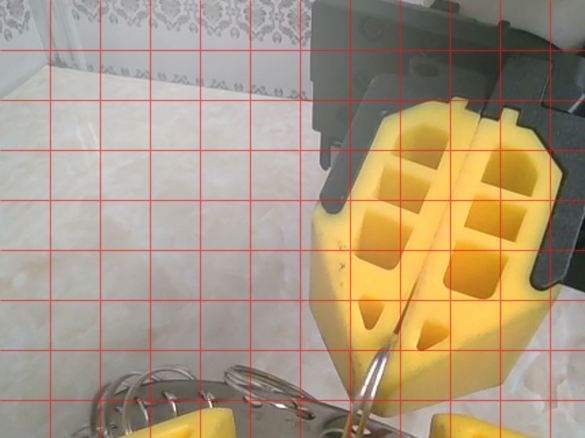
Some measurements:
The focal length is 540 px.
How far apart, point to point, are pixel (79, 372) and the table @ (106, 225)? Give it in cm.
15.9
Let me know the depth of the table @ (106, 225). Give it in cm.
50.0
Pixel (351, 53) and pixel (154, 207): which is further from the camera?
pixel (154, 207)
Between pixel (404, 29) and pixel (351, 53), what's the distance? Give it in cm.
1.7
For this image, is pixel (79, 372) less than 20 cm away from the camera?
no
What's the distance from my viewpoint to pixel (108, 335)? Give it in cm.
40.3
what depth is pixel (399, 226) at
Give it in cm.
10.7
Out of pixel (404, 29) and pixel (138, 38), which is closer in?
pixel (404, 29)
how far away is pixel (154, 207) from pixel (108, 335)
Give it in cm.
15.1
